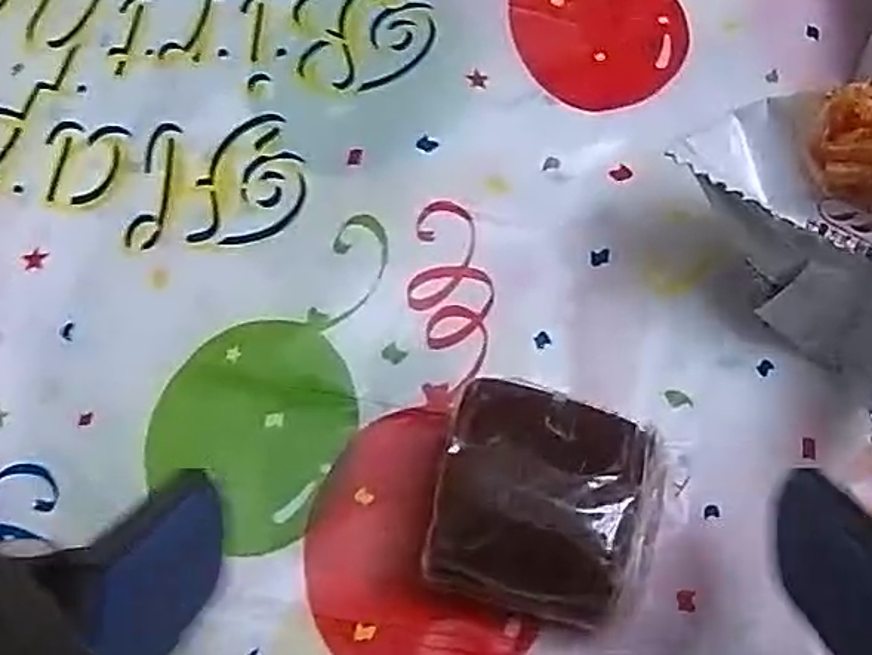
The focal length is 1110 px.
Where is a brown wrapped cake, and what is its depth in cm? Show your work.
Location: (539, 503)
Edge pixels: (515, 612), (572, 399)
Size in pixels = √((572 − 515)² + (612 − 399)²) = 220 px
Real size ≈ 3.4 cm
Depth = focal length × real size / size in pixels = 1110 × 3.4 / 220 = 17.2 cm
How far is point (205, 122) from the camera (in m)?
0.216
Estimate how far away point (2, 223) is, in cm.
20.1
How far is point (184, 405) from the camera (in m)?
0.185
